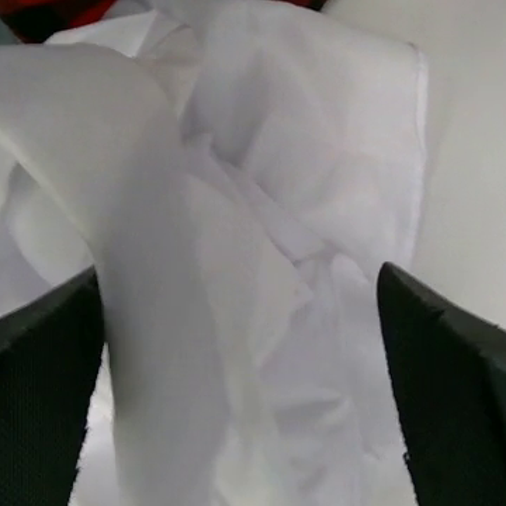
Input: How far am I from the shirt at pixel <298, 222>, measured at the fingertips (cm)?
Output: about 23.4 centimeters
